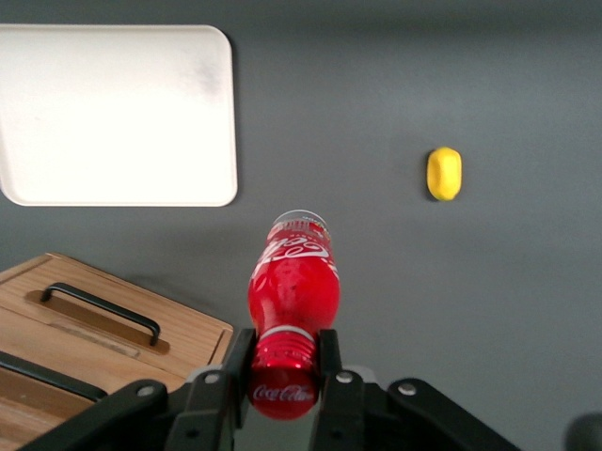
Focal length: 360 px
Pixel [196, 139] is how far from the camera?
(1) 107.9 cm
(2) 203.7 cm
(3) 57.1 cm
3
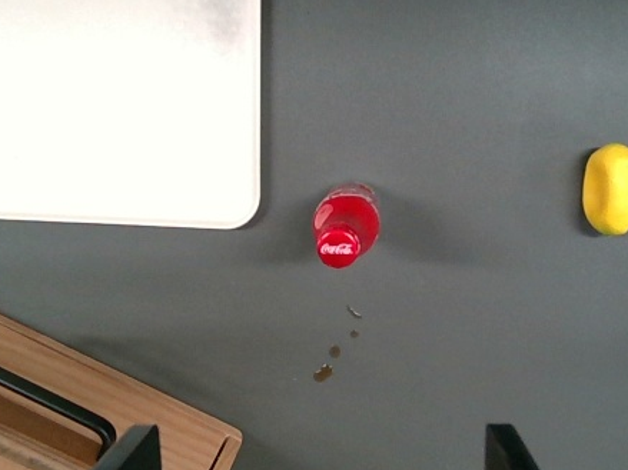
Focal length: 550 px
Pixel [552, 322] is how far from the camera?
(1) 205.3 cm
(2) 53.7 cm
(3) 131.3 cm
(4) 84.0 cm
2
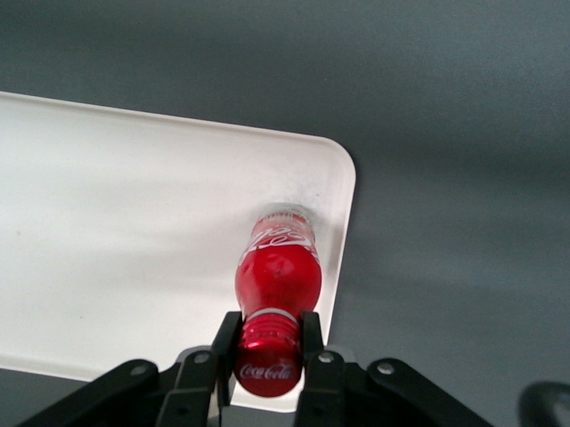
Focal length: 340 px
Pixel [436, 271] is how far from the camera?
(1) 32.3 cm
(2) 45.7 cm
1
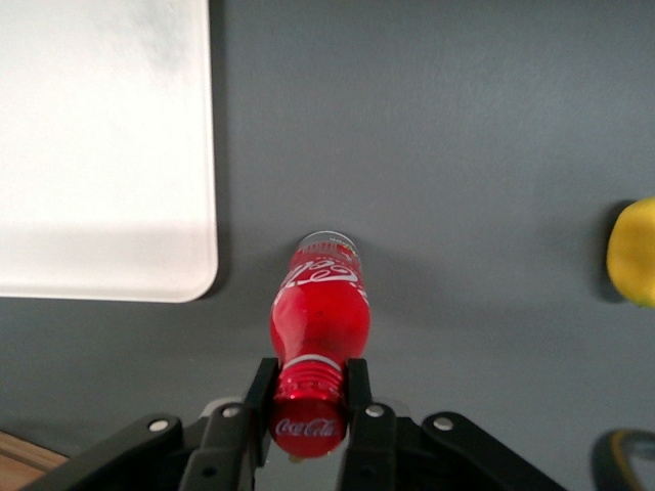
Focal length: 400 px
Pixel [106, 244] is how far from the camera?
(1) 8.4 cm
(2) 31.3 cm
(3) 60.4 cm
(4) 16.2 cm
2
